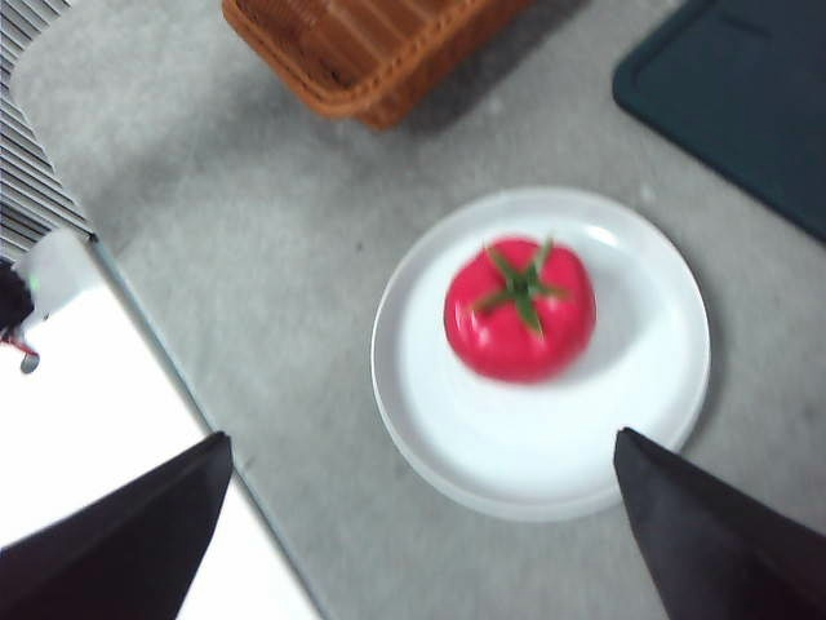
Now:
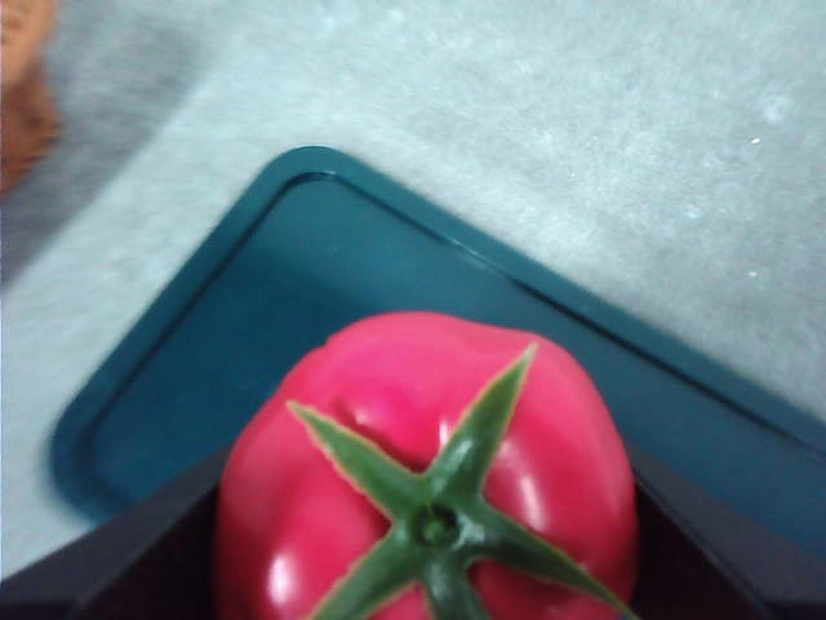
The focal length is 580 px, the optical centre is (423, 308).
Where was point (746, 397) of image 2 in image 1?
out of view
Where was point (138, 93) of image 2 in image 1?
out of view
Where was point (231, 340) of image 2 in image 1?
[725, 36]
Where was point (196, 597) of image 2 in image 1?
on the gripper
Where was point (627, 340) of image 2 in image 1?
out of view
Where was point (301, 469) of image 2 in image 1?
moved
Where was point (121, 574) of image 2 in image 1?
on the gripper
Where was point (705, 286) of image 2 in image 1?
out of view
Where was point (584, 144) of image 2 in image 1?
out of view
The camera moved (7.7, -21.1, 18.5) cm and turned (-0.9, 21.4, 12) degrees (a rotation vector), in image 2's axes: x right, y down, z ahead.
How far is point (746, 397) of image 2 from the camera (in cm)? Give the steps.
Same point in image 1: out of view, so can't triangulate
Estimated depth ~ 20.3 cm
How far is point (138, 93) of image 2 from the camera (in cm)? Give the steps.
Same point in image 1: out of view, so can't triangulate
Estimated depth ~ 25.8 cm
